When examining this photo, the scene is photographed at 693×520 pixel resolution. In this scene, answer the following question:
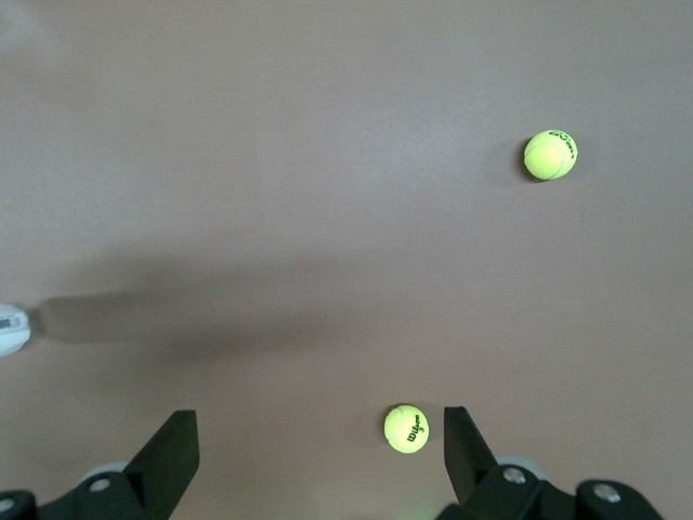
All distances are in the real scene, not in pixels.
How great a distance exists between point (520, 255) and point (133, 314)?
2.012 feet

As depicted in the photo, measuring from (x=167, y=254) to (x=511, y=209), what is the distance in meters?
0.531

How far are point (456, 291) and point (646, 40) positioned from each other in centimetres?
44.3

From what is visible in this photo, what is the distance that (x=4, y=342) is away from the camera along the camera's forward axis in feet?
1.981

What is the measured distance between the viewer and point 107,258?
0.650 meters

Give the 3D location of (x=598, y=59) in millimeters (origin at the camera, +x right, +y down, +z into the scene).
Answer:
(355, -288, 590)

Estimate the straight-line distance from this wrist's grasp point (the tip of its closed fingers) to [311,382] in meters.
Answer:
0.535

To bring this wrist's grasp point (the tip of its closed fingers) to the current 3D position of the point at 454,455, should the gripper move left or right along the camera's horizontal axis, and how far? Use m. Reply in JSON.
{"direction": "right", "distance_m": 0.045}

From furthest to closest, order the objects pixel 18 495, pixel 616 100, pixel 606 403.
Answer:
pixel 606 403 → pixel 616 100 → pixel 18 495

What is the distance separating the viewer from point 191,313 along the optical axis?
663mm

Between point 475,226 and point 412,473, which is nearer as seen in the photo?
point 475,226

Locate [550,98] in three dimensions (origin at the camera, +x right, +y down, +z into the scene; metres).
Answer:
(0.291, -0.236, 0.600)

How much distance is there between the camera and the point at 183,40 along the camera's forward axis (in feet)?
1.958

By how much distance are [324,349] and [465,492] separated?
1.824ft

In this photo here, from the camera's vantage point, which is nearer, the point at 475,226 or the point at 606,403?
the point at 475,226

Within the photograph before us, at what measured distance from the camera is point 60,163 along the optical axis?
2.058 feet

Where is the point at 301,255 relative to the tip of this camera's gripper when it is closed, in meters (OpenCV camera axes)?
(-0.062, -0.070, 0.481)

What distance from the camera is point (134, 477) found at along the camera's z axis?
0.373 feet

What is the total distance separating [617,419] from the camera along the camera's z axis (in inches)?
26.74

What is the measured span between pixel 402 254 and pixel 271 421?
0.351 meters

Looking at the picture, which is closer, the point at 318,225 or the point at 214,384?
the point at 318,225

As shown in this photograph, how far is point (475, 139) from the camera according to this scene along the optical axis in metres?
0.612

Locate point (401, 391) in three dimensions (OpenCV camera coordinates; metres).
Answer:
(0.084, 0.210, 0.678)

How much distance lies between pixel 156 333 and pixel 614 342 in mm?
730

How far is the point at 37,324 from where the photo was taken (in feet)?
2.197

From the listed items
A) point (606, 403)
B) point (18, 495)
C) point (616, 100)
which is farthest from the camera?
point (606, 403)

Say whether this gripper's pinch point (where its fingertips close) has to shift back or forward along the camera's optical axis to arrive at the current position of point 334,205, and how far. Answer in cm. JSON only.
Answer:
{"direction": "forward", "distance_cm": 46.8}
